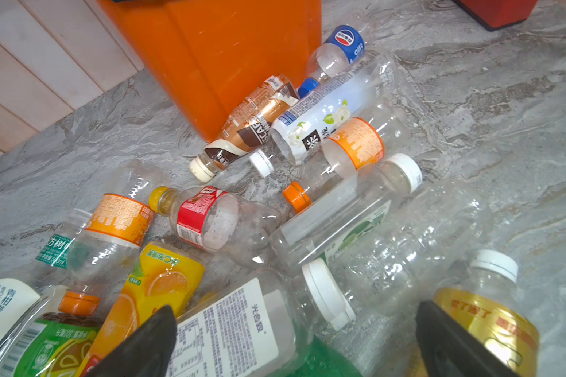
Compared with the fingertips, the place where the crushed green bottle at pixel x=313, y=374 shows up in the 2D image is lower.
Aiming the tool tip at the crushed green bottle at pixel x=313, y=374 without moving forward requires 14 mm right and 112 mm down.
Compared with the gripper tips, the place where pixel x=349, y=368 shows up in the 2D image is lower.
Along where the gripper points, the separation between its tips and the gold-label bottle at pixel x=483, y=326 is 41 mm.
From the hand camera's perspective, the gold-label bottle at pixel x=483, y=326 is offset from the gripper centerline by 67 mm down.
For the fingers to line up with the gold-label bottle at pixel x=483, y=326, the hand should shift 125 mm right.
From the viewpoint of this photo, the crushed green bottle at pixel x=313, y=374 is 178 mm away.
